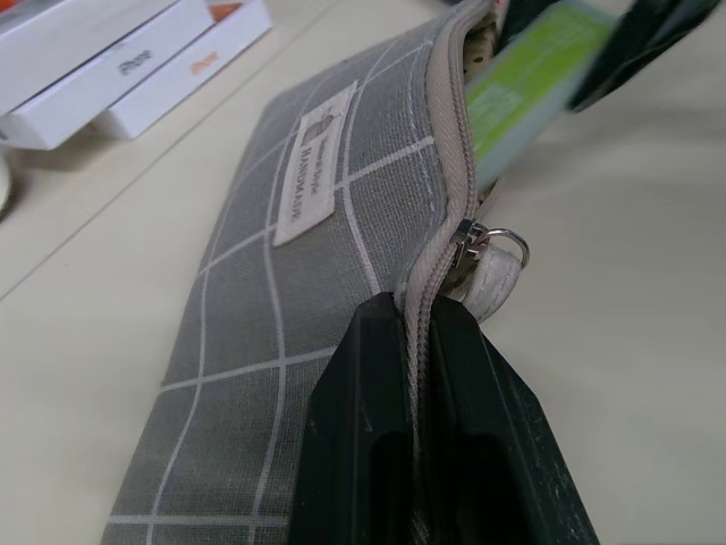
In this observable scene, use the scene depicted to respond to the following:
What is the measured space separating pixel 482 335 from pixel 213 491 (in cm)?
7.6

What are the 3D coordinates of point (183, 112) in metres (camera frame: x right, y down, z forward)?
(-0.130, -0.116, 0.320)

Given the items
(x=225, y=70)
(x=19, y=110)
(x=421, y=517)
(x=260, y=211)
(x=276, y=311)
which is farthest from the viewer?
(x=225, y=70)

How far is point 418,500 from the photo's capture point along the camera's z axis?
0.07 meters

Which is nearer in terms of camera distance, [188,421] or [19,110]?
[188,421]

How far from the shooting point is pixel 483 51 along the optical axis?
131 millimetres

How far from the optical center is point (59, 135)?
10.92 inches

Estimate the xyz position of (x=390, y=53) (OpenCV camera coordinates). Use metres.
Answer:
(0.009, -0.072, 0.145)

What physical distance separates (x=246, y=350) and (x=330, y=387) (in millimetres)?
66

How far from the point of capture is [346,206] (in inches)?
4.66

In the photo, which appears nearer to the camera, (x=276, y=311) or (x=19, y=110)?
(x=276, y=311)

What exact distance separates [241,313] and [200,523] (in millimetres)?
57

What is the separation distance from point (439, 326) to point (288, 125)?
0.13 metres

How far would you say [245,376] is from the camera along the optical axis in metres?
0.12

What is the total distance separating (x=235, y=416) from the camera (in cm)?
11.6

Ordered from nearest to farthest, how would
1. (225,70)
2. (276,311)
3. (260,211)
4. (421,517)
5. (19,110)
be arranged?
(421,517)
(276,311)
(260,211)
(19,110)
(225,70)

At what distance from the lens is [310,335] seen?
0.363ft

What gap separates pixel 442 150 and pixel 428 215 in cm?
1.7

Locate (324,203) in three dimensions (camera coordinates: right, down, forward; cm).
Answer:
(-1.1, -2.0, 12.6)

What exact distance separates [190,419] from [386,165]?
90 mm

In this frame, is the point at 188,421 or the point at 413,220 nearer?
the point at 413,220

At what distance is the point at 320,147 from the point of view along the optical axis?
14.3 cm

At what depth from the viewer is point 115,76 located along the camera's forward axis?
0.985 ft
